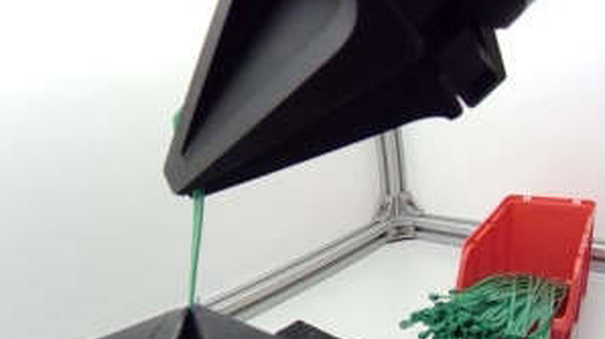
What distance separates the surface at (366, 82) from the camera? Round it. Answer in a sentence. Answer: As far as I can tell, the surface at (366, 82) is 9 centimeters from the camera.
The surface at (238, 240) or the surface at (204, 169): which one is nearer the camera? Answer in a sentence. Answer: Between the surface at (204, 169) and the surface at (238, 240), the nearer to the camera turns out to be the surface at (204, 169).
Please tell me the depth of the surface at (208, 45) as seen from the camera. Round it. Answer in a sentence. Answer: The surface at (208, 45) has a depth from the camera of 11 centimeters.
How far into the scene is the surface at (51, 106), counting from the camera? Round it. Answer in a sentence. Answer: The depth of the surface at (51, 106) is 49 centimeters.
Tell me how far into the scene the surface at (72, 76) sits, measured from the camera. Round it. Answer in a sentence. Answer: Seen from the camera, the surface at (72, 76) lies at a depth of 50 centimeters.
